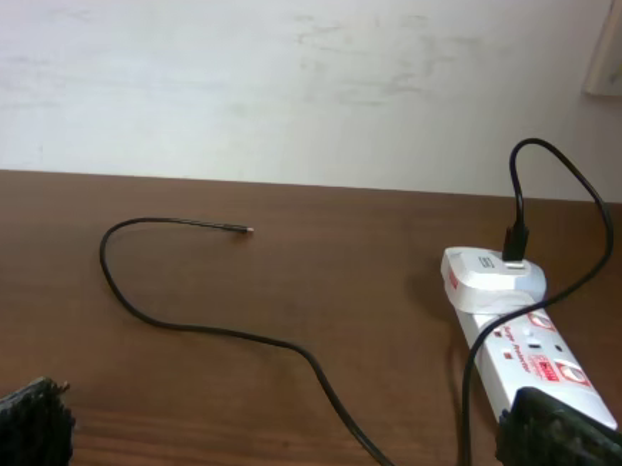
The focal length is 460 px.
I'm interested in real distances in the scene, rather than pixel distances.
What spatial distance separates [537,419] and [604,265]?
494 mm

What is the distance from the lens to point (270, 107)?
58.2 cm

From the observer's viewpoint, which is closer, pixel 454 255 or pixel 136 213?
pixel 454 255

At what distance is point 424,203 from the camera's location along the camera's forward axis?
609 millimetres

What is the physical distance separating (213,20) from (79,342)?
38.6 centimetres

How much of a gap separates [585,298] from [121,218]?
1.598 ft

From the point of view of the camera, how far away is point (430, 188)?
63.6cm

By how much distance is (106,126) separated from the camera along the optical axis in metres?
0.594

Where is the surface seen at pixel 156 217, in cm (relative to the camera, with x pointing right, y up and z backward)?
(-17.9, 1.8, -52.9)

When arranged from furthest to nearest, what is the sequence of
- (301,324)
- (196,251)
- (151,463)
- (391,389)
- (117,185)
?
1. (117,185)
2. (196,251)
3. (301,324)
4. (391,389)
5. (151,463)

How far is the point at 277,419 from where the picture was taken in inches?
11.69

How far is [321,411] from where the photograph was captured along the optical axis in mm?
306

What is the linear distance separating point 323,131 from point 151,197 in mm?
232

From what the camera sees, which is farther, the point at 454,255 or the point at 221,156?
the point at 221,156

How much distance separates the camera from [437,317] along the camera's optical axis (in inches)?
15.88

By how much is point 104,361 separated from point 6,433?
28.4 cm

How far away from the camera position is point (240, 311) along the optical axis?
0.391m

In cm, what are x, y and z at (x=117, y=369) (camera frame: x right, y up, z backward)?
(-13.9, -9.8, -32.4)

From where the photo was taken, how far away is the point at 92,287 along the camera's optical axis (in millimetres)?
407

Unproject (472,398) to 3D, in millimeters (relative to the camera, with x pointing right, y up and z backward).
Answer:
(112, -115, -325)

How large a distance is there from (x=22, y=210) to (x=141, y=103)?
0.193 meters

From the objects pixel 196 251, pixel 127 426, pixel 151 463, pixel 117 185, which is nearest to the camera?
pixel 151 463

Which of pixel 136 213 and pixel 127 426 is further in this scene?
pixel 136 213
